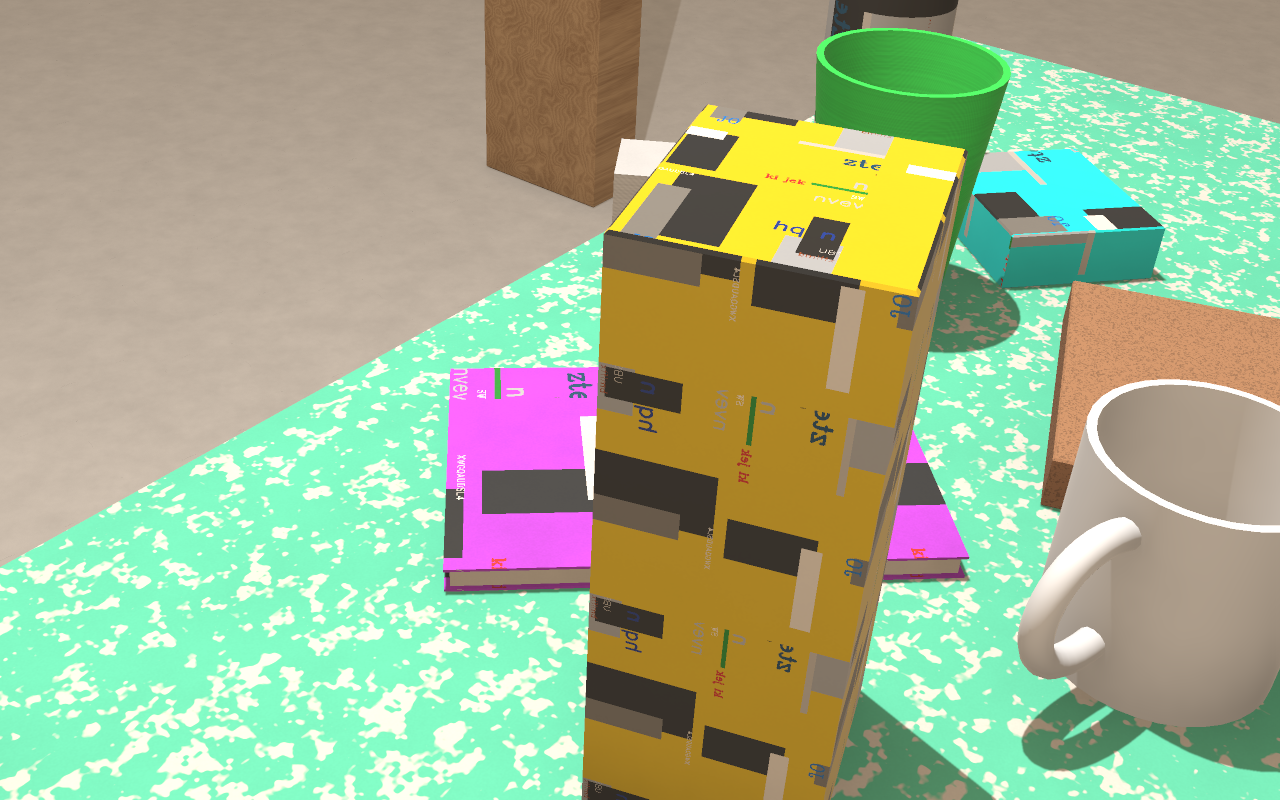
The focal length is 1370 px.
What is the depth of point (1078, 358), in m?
0.543
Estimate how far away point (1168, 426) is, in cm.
43.8
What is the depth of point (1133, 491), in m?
0.382
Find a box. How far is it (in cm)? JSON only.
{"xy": [753, 448], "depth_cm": 29.1}
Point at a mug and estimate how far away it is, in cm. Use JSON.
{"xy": [1168, 563], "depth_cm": 38.3}
